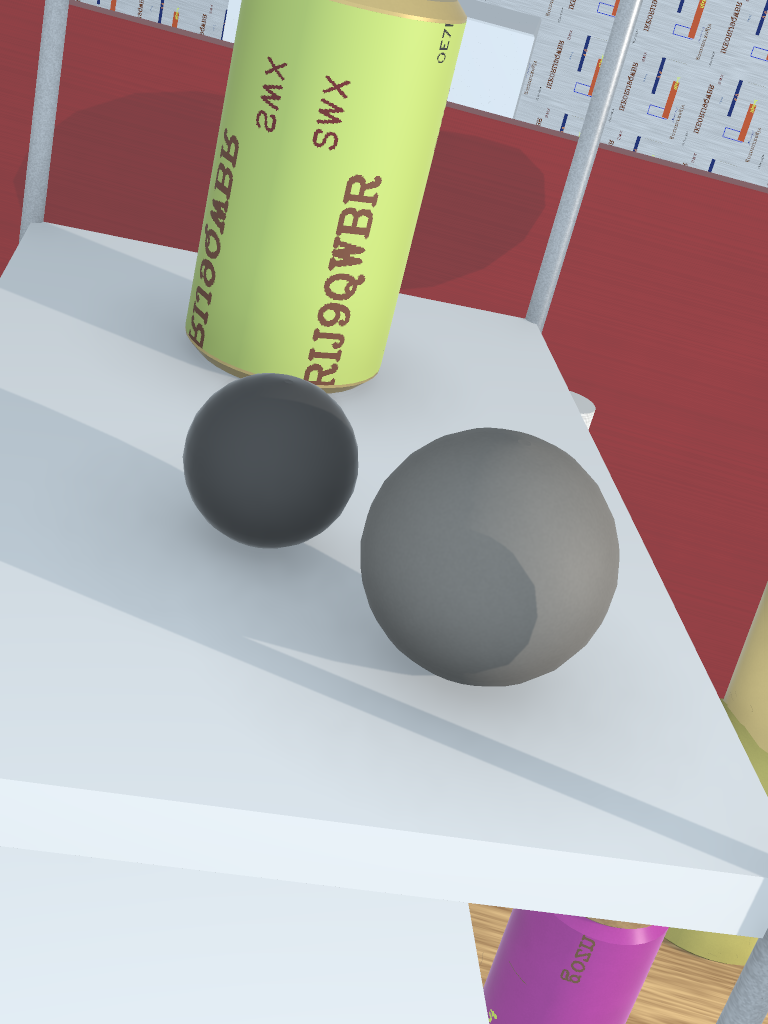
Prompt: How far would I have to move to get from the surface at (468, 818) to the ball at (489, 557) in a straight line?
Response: 2.0 inches

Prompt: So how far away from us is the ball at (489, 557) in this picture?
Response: 10.4 inches

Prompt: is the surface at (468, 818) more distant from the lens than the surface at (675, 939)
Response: Nope

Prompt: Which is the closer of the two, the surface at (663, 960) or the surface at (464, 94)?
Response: The surface at (663, 960)

